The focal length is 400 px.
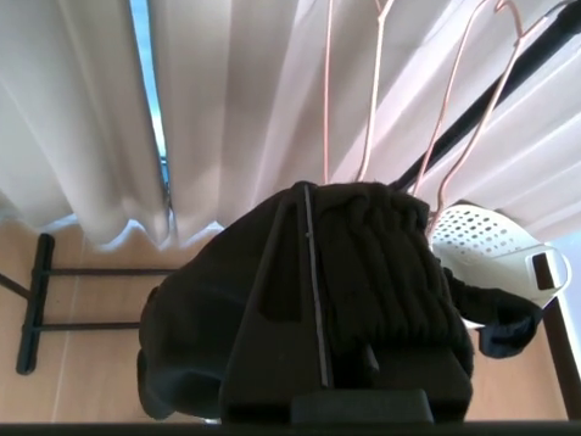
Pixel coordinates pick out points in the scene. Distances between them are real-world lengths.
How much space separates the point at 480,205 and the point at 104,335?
124.7 centimetres

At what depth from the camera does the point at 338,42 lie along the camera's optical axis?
0.65 metres

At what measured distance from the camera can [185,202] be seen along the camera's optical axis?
3.434ft

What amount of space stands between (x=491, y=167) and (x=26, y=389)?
1.37m

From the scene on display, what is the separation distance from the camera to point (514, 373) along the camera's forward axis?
4.729ft

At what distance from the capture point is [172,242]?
1.34 m

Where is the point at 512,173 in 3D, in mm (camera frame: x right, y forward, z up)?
(586, 1047, 118)

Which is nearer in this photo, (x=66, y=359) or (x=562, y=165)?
(x=562, y=165)

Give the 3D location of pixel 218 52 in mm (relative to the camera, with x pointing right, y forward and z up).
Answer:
(-117, 646, 268)

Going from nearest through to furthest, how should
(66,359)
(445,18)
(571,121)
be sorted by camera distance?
(445,18), (571,121), (66,359)

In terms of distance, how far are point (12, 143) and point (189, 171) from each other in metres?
0.37

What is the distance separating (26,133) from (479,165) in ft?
3.40

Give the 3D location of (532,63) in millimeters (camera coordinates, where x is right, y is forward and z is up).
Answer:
(225, 366, 143)

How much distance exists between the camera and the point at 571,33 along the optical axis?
12.96 inches

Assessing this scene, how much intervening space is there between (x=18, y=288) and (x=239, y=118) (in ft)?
2.52

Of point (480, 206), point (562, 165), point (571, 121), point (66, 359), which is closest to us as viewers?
point (571, 121)

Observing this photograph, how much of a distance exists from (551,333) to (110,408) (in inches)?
61.39

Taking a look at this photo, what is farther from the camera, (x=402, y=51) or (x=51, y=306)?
(x=51, y=306)

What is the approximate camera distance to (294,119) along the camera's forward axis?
79.0 centimetres

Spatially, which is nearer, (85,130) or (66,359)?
(85,130)

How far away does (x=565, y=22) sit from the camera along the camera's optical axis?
33.0 cm

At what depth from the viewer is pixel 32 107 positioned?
2.208ft

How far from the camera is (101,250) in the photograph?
1293 mm
